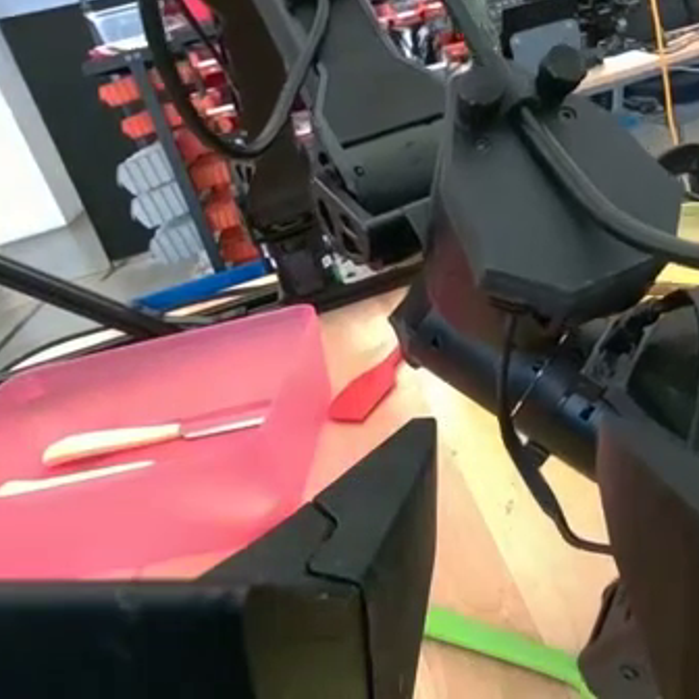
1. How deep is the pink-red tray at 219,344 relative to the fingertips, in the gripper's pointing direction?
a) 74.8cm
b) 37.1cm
b
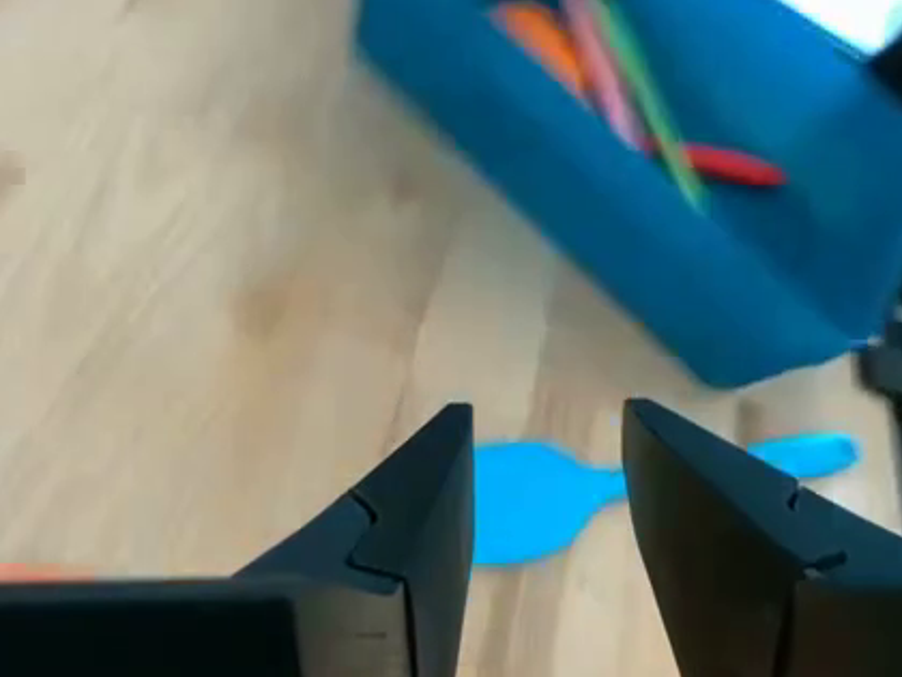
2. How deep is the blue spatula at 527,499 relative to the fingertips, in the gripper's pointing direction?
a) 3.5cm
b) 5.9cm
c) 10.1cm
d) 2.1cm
c
